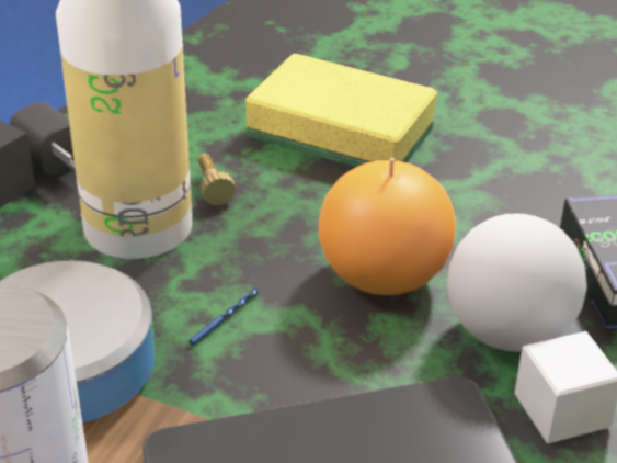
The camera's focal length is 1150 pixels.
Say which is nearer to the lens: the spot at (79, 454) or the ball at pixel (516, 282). The spot at (79, 454).
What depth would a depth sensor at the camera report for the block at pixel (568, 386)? 50.2 centimetres.
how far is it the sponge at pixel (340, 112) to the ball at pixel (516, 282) 20.5 centimetres.
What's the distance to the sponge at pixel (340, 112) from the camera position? 69.0 centimetres.
